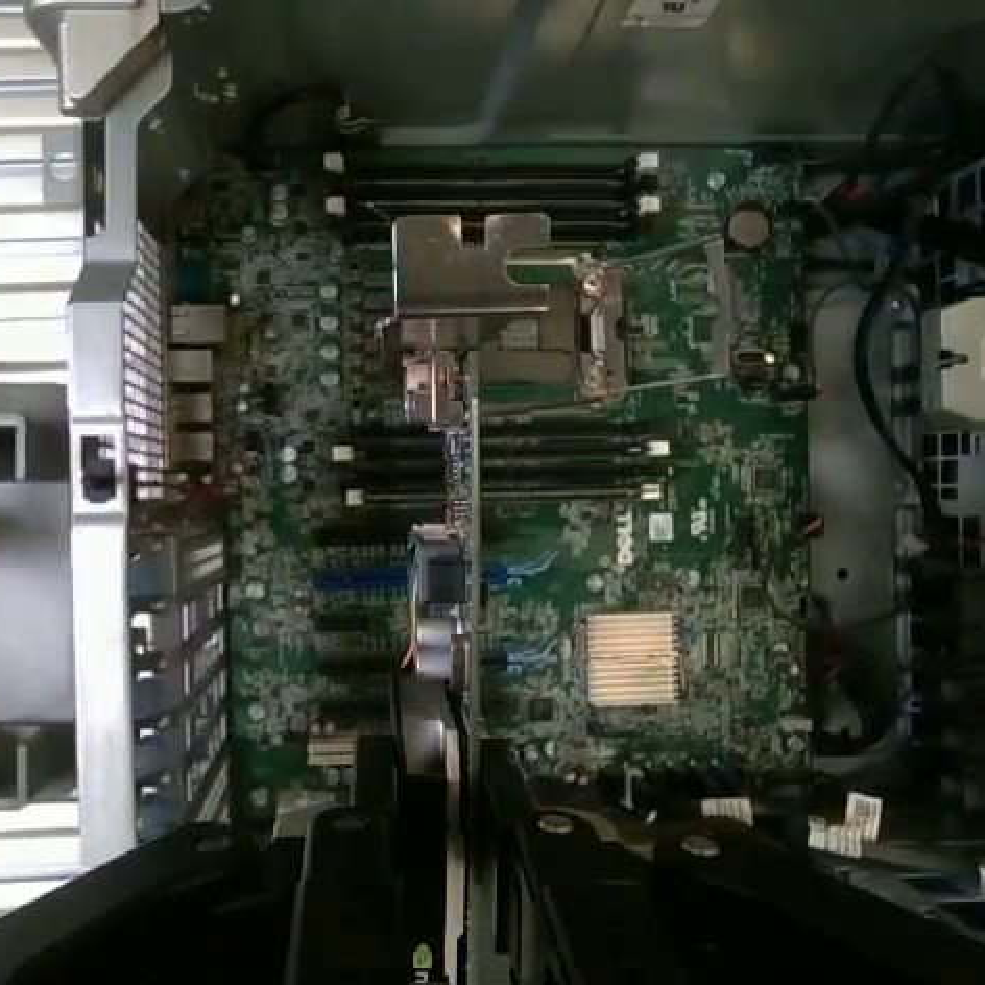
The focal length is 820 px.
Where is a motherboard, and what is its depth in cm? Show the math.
Position in the image: (645, 522)
Opposite edges: (211, 494), (805, 440)
Size in pixels = √((805 − 211)² + (494 − 440)²) = 596 px
True size ≈ 28.8 cm
Distance = focal length × true size ÷ size in pixels = 820 × 28.8 ÷ 596 = 39.6 cm
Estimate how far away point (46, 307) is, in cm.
40.8
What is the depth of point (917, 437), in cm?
40.5
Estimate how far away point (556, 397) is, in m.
0.392
